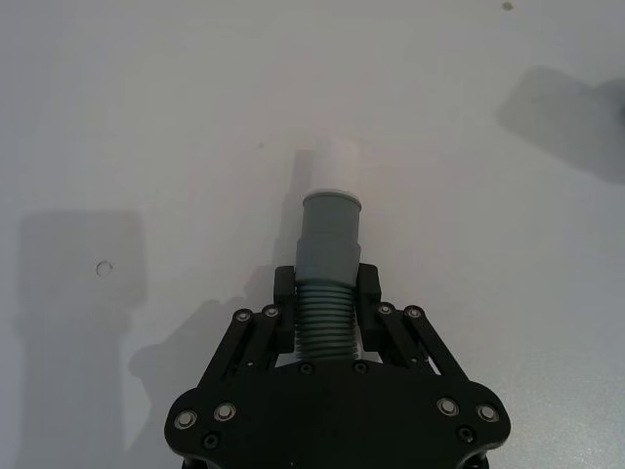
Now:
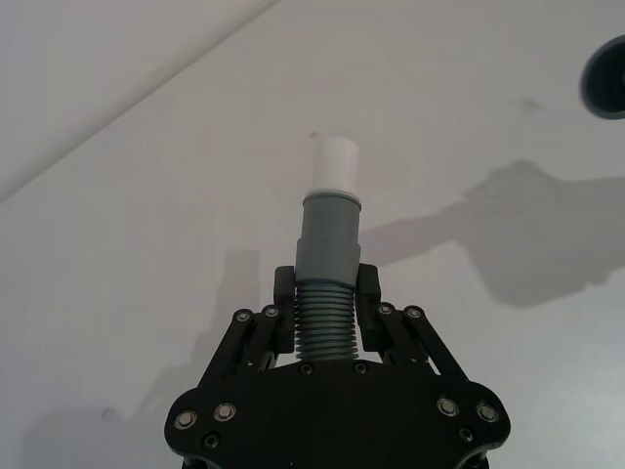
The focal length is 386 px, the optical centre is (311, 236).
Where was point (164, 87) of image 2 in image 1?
out of view
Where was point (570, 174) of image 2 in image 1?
out of view
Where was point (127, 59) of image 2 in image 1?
out of view
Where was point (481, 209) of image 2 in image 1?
out of view
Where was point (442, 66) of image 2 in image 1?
out of view
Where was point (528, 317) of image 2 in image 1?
out of view
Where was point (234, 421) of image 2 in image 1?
on the gripper
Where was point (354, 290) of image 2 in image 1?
moved
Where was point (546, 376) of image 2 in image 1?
out of view
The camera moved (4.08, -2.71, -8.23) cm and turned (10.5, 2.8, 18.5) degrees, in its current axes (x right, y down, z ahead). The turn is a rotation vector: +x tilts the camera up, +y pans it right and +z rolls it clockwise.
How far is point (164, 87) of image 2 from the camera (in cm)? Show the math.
Match in image 1: out of view, so can't triangulate
Depth ≈ 32.8 cm
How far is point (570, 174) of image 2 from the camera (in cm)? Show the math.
Match in image 1: out of view, so can't triangulate
Depth ≈ 28.0 cm
